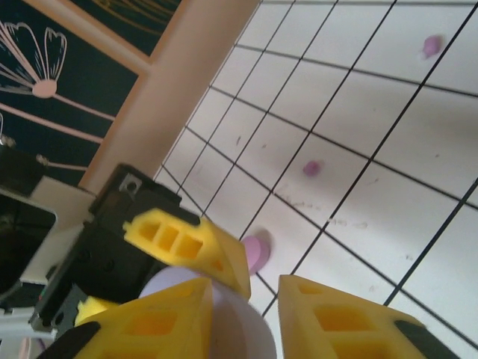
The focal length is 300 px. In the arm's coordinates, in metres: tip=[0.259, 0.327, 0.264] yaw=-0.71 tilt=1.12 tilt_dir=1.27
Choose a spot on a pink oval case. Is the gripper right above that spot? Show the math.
Pink oval case: at (256, 250)
Going straight down, the gripper lands at: (424, 324)
Offset right in the image ≈ -0.164 m
Offset up in the image ≈ 0.095 m
Image right, in the arm's axes = (cos(yaw), sin(yaw)) = (cos(-0.71), sin(-0.71)) = (0.758, -0.652)
Image up, in the arm's axes = (-sin(yaw), cos(yaw)) = (0.652, 0.758)
Move = offset right * image right + offset up * image up = -0.164 * (0.758, -0.652) + 0.095 * (0.652, 0.758) = (-0.062, 0.179) m
Target = tip + move = (0.259, 0.327) + (-0.062, 0.179) = (0.197, 0.506) m
Length of the move = sqrt((-0.062)^2 + 0.179^2) = 0.189 m
Lined up (within 0.02 m)? 0.189 >= 0.02, so no
